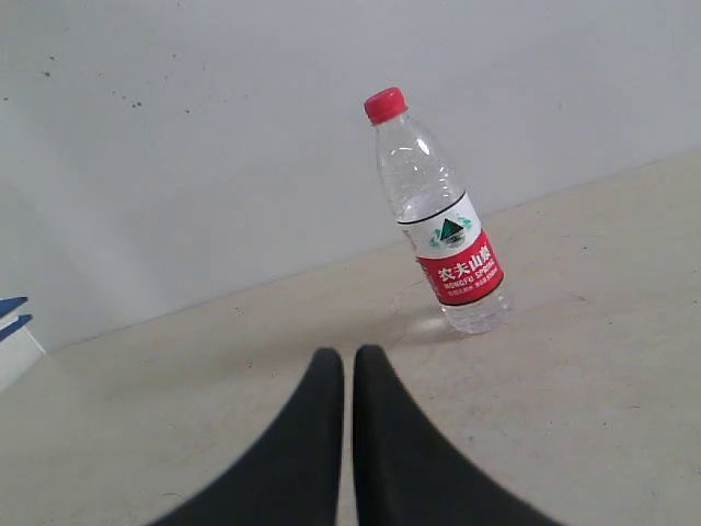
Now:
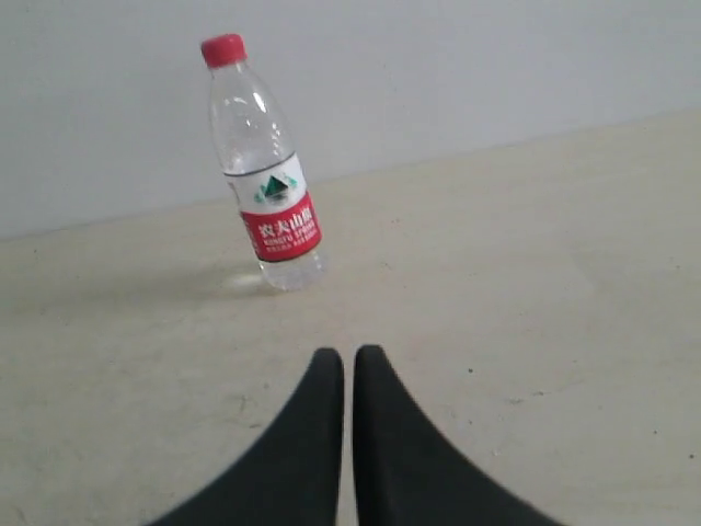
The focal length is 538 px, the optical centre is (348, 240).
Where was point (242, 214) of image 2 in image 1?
[419, 259]
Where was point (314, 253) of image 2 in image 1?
[498, 293]
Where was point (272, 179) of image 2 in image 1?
[446, 222]
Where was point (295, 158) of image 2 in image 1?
[466, 197]
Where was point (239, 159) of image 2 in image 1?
[410, 206]
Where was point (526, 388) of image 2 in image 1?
out of view
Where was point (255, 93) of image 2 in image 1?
[419, 139]
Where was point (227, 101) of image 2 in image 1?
[393, 152]
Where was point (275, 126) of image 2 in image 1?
[442, 169]
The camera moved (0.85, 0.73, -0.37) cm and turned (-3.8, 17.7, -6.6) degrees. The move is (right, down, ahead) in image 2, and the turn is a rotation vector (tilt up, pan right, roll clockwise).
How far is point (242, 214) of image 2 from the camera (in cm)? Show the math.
Match in image 1: (419, 259)
Lens distortion: small
Corrected for the turn = (419, 259) rotated by (3.8, -17.7, 6.6) degrees = (251, 222)
Shift in x = 251 − 242 = 9 px, too small to triangulate
Depth ≈ 46.6 cm
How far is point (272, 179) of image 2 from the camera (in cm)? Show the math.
Match in image 1: (446, 222)
Lens distortion: small
Corrected for the turn = (446, 222) rotated by (3.8, -17.7, 6.6) degrees = (282, 188)
Shift in x = 282 − 272 = 10 px
Pixels from centre = 282 − 348 = -66 px
Depth = (focal length × move right − pixels from centre × move ahead) ÷ shift = (538 × 0.85 − (-66) × (-0.37)) ÷ 10 = (457.3 − 24.42) ÷ 10 = 432.88 ÷ 10 = 43.3 cm
